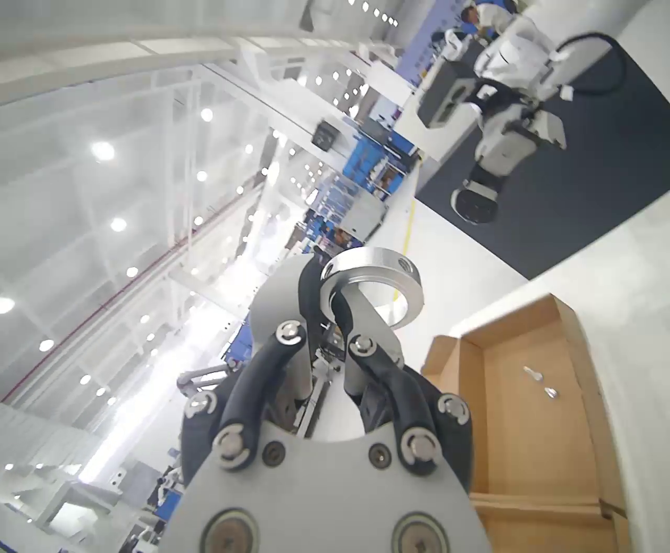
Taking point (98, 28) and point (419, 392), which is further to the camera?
point (98, 28)

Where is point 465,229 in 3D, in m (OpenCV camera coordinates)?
(0.618, -0.228, 1.109)

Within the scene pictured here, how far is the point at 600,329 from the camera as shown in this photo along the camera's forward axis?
1.246ft

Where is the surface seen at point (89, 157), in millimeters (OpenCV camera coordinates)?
(-4154, -2140, 4073)

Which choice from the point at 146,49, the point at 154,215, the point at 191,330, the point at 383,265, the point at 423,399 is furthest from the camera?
the point at 191,330

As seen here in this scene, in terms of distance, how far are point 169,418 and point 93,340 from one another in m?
2.580

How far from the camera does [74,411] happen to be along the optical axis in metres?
5.606

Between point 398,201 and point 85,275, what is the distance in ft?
23.855

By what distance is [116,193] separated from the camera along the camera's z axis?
4.872 metres

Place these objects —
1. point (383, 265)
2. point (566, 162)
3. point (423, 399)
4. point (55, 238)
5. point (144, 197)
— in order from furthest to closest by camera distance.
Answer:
point (144, 197) → point (55, 238) → point (566, 162) → point (383, 265) → point (423, 399)

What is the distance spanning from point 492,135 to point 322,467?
0.383m

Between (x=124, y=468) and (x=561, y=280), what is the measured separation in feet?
25.595

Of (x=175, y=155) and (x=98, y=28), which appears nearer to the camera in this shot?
(x=98, y=28)

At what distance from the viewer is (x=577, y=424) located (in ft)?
1.112

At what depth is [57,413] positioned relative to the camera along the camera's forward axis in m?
5.267

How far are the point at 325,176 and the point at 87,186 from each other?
5.206m

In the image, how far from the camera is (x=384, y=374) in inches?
3.05

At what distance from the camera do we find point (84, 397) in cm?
579.2

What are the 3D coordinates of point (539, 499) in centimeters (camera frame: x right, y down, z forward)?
(26.8, 27.6, 28.2)

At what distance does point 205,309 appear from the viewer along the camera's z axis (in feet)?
23.724

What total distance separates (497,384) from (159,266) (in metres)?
7.799

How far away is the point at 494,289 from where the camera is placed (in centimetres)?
165.9

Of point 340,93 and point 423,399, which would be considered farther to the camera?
point 340,93
